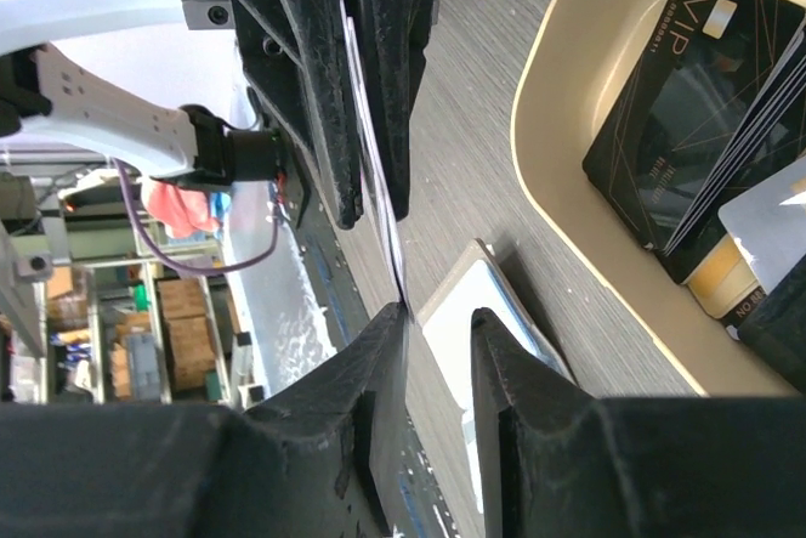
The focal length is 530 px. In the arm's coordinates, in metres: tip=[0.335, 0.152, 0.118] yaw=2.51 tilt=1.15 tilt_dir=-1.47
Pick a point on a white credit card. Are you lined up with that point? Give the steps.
White credit card: at (782, 215)
Going straight down, the gripper lands at: (596, 290)
Gap right in the image: about 0.049 m
Gap up in the image: about 0.027 m
Image right, in the arm's axes = (cos(yaw), sin(yaw)) = (cos(2.51), sin(2.51)) = (-0.807, 0.590)
Image up, in the arm's axes = (-sin(yaw), cos(yaw)) = (-0.590, -0.807)
Move = gap right * image right + gap up * image up = 0.049 * (-0.807, 0.590) + 0.027 * (-0.590, -0.807) = (-0.055, 0.007) m
Target = tip + move = (0.335, 0.152) + (-0.055, 0.007) = (0.280, 0.159) m
Length of the move = sqrt((-0.055)^2 + 0.007^2) = 0.055 m
Lined up (within 0.02 m)? 0.055 >= 0.02, so no
